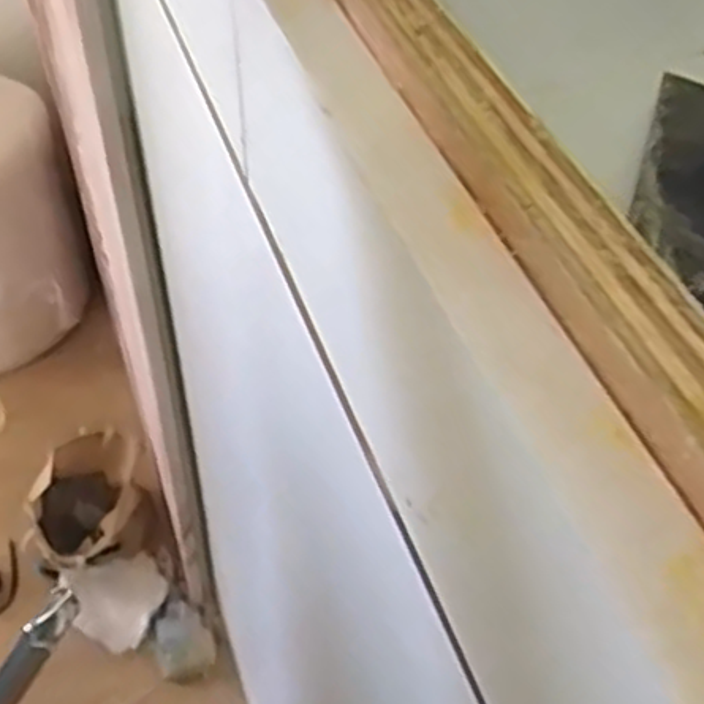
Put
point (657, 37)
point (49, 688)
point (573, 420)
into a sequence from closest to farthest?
point (573, 420) < point (657, 37) < point (49, 688)

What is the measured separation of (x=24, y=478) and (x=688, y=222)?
158.6 cm

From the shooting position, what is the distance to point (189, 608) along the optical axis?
1529mm

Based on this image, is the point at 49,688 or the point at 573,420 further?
the point at 49,688

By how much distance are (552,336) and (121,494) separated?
1396 millimetres

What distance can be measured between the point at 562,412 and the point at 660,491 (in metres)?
0.02

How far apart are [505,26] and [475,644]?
0.25m

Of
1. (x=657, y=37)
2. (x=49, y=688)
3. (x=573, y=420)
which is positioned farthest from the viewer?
(x=49, y=688)

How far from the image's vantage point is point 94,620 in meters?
1.48

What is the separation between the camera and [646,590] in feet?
0.56

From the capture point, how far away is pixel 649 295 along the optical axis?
0.20 m

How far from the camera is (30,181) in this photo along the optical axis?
1.63 meters

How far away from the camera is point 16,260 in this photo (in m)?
1.67

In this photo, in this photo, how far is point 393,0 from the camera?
0.883 feet

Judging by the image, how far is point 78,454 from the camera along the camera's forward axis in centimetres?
158.8

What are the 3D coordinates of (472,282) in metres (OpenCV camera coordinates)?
(0.026, -0.015, 0.217)

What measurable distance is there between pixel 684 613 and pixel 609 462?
29 mm

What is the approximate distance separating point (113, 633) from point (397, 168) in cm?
138.0

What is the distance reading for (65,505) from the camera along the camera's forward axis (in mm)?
1603

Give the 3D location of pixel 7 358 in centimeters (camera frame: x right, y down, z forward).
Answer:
(-64.7, 1.3, 176.8)

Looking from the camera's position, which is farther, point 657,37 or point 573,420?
point 657,37

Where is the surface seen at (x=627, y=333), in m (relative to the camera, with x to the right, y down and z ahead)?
(0.051, -0.004, 0.190)
